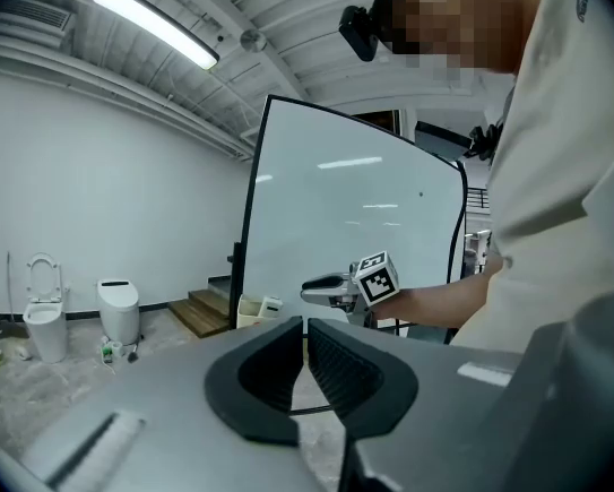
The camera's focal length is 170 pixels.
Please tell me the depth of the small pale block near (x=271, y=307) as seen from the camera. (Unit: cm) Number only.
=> 46.1
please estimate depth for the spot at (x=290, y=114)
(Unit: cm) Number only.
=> 52.9
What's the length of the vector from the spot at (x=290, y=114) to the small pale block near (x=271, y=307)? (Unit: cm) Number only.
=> 66.2
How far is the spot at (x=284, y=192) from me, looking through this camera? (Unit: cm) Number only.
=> 54.8
